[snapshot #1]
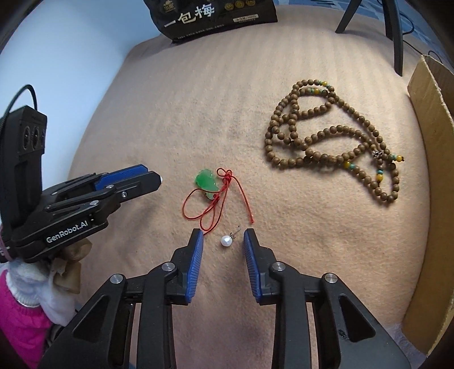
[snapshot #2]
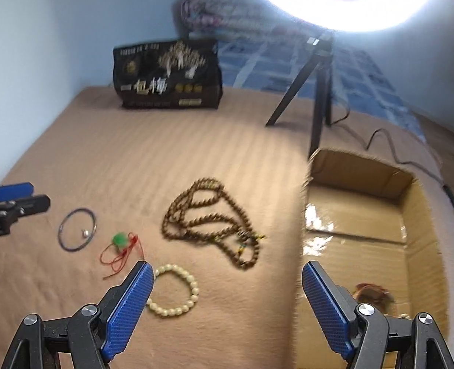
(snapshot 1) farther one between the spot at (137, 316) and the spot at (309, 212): the spot at (137, 316)
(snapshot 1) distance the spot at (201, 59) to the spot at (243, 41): 7.3 cm
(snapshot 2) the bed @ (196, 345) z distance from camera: 18.0 cm
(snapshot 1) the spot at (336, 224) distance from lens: 10.7 cm
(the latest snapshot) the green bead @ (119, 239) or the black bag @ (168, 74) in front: the green bead
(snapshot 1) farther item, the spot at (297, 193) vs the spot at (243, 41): the spot at (243, 41)
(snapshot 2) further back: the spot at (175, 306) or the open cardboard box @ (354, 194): the open cardboard box @ (354, 194)
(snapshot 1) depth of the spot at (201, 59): 22.4 cm
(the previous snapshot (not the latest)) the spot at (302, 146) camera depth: 12.2 cm
